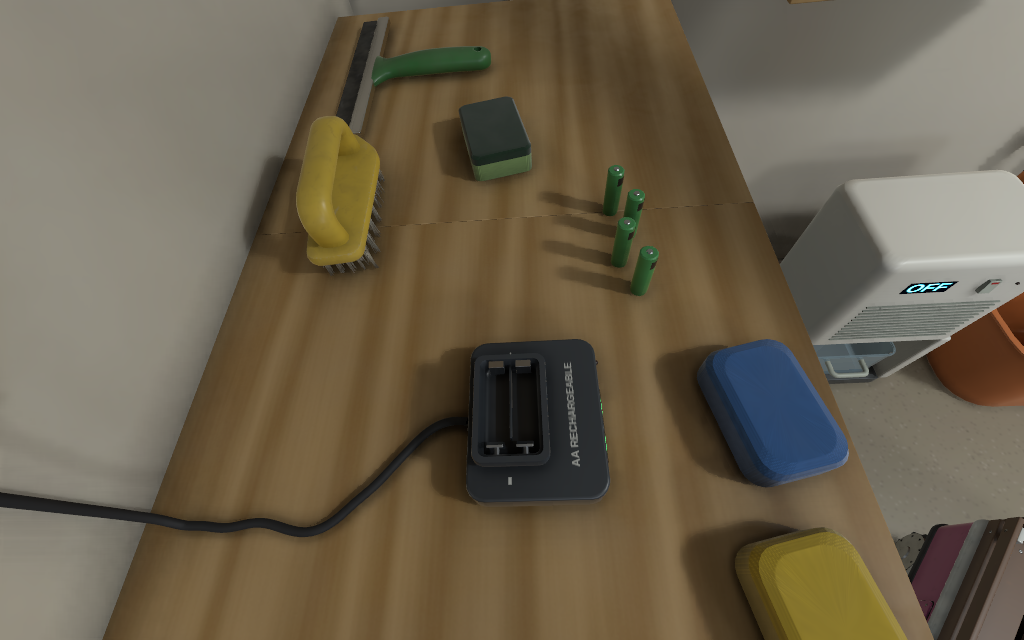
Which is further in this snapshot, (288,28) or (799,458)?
(288,28)

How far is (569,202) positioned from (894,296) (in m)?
0.759

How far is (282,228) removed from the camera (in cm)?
42.9

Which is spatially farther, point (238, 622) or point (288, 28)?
point (288, 28)

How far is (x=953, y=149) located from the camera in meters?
0.950

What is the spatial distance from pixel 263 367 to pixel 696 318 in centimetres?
35.1

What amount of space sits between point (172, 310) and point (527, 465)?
290 mm

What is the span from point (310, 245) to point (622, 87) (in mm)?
389

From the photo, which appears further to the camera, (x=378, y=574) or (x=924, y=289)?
(x=924, y=289)

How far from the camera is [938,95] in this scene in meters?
0.841

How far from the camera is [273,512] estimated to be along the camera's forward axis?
0.293 metres

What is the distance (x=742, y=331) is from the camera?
33.3cm

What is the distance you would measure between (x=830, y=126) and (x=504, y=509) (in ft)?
3.441

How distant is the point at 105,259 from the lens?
27.8 centimetres

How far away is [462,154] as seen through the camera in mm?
464

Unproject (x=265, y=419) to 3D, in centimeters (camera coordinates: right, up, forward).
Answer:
(-18.7, -7.6, 32.8)

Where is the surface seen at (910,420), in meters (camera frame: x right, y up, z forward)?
(1.025, -0.258, 1.109)

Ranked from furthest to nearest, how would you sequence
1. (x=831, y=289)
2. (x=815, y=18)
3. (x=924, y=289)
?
(x=831, y=289) → (x=924, y=289) → (x=815, y=18)

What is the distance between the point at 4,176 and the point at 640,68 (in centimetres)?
56.0

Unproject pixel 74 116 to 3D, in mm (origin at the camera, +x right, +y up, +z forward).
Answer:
(-267, 124, 263)

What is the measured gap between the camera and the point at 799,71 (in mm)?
797

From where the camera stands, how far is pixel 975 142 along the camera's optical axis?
93.5 cm

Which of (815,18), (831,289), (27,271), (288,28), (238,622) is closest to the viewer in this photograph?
(27,271)
